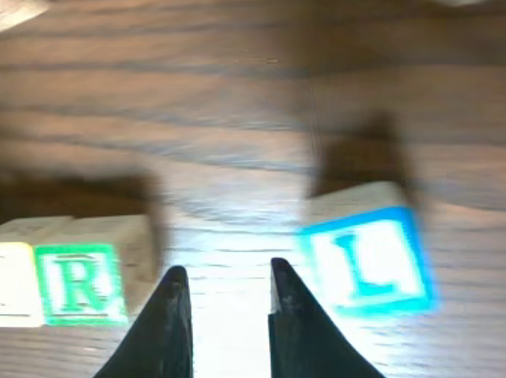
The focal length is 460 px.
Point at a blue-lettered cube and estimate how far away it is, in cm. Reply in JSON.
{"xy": [359, 237], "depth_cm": 12.6}
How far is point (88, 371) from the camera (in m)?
0.19
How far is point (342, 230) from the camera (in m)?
0.13
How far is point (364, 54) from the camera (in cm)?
14.8
